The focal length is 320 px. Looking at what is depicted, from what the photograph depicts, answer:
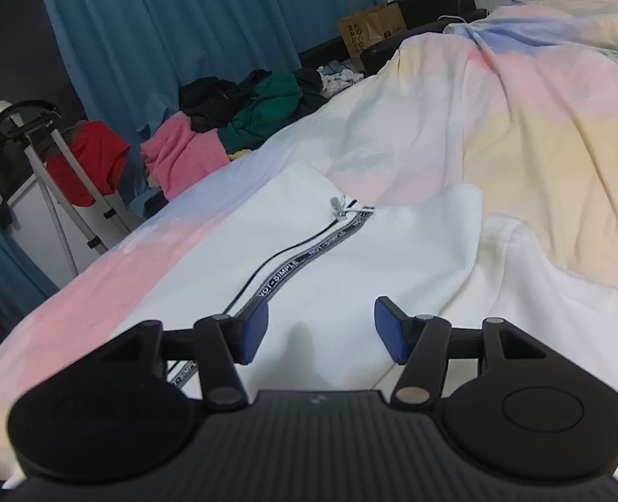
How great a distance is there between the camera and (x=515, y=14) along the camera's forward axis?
0.518 metres

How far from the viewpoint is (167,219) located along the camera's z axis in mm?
409

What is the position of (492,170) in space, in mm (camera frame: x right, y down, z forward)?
(176, -75, 265)

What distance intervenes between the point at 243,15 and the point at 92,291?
4.316 feet

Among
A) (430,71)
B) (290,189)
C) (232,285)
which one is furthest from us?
(430,71)

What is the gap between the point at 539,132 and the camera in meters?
0.267

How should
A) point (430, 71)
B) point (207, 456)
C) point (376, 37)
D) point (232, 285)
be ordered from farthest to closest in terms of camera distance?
point (376, 37) → point (430, 71) → point (232, 285) → point (207, 456)

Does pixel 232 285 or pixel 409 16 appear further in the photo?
pixel 409 16

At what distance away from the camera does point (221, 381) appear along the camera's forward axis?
0.209ft

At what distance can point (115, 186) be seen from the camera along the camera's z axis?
1047 mm

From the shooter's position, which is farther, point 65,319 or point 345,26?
point 345,26

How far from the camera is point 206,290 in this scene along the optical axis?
26.7 cm

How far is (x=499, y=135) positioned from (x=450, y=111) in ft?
0.264

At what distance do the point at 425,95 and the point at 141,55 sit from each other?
125.3 centimetres

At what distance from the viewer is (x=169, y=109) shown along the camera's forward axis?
1176 millimetres

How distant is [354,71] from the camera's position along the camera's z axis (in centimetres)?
115.1

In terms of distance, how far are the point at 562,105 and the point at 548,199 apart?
189 mm

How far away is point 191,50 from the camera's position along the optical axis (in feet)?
3.718

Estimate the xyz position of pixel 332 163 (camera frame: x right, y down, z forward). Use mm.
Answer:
(27, -101, 360)

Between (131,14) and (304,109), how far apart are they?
0.933m

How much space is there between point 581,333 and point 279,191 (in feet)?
0.979

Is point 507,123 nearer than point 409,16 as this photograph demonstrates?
Yes

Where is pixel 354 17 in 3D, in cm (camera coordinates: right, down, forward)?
(17.8, -95.2, 105.2)
